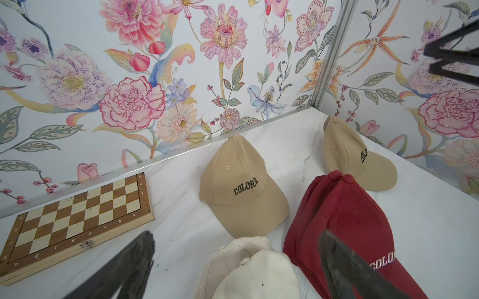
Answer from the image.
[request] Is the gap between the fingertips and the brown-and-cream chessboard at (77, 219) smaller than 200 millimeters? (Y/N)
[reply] N
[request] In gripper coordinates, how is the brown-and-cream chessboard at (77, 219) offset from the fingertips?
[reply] 319 millimeters left, then 188 millimeters down, then 175 millimeters forward
